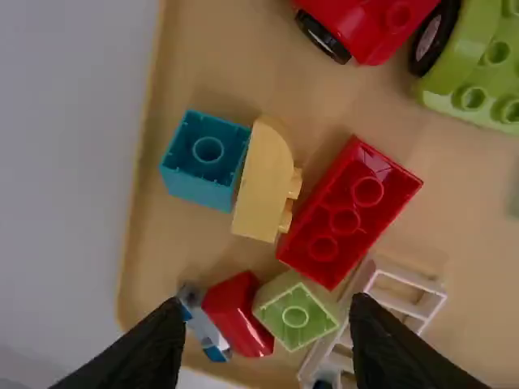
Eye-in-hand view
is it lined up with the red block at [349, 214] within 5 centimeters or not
yes

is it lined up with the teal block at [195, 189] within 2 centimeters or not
no

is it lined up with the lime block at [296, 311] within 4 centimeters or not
no

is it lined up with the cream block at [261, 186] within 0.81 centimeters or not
no

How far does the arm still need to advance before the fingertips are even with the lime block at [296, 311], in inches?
Still 2.0 inches.

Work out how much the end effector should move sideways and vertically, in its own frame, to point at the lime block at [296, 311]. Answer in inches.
Go 0.6 inches right and 2.0 inches down.

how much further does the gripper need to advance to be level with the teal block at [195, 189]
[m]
Estimated 0.056 meters.

